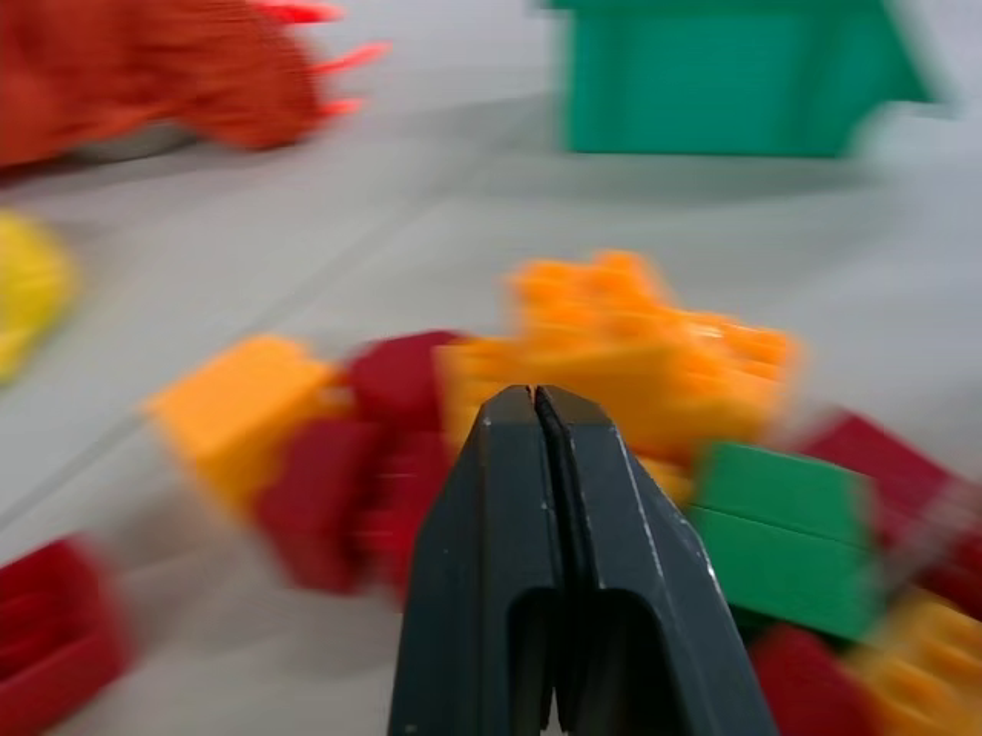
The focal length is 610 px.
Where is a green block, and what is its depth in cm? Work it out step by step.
Position in the image: (775, 537)
Edges: (689, 508), (877, 565)
Size in pixels = √((877 - 689)² + (565 - 508)²) = 196 px
True size ≈ 3.7 cm
Depth = focal length · true size / size in pixels = 610 · 3.7 / 196 = 11.5 cm
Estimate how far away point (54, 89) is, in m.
0.311
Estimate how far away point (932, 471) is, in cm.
13.6
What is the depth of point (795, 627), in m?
0.106
